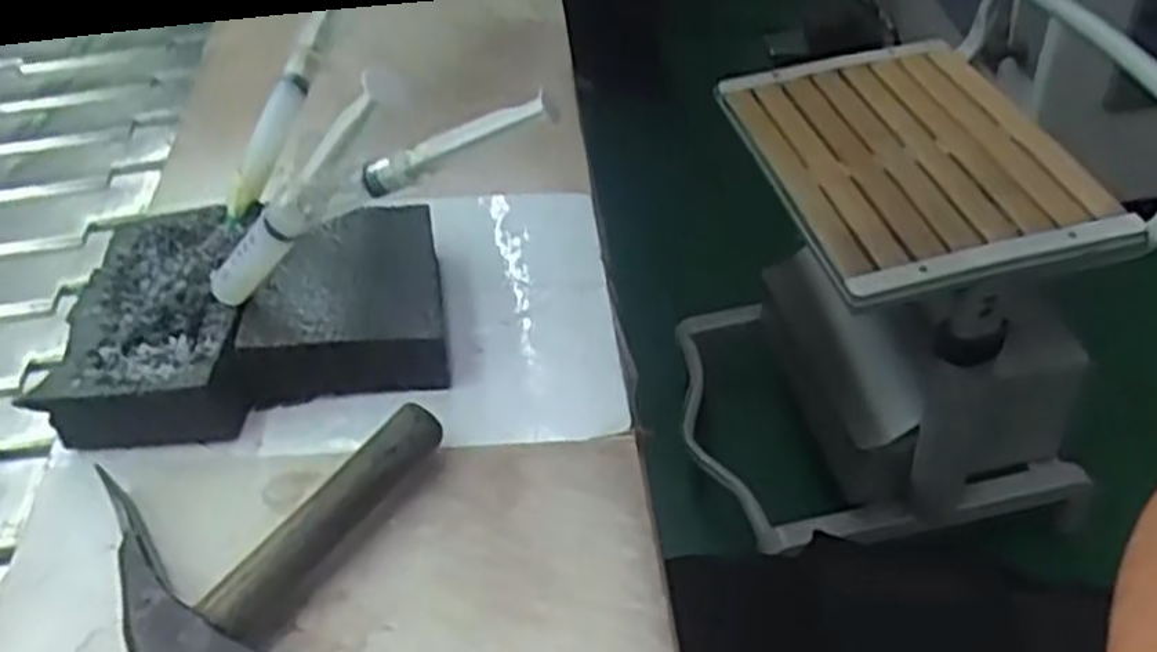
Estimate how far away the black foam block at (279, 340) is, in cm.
45.6
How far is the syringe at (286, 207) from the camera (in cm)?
37.3
